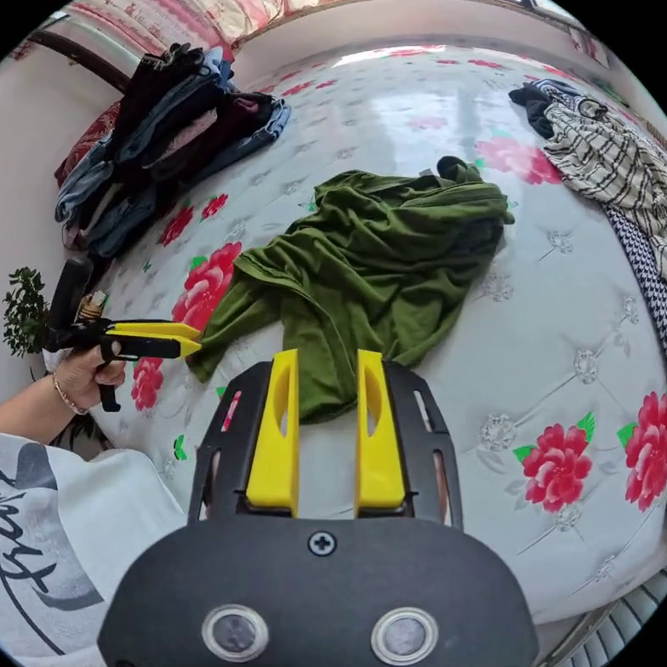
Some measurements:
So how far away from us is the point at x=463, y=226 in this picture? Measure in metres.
0.186 m.
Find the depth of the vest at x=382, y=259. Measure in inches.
8.4 in.
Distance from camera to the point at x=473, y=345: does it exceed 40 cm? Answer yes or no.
No.
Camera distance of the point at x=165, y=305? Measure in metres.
0.356 m.
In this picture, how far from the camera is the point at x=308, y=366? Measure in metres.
0.208 m.
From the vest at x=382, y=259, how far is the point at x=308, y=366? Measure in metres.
0.119 m.
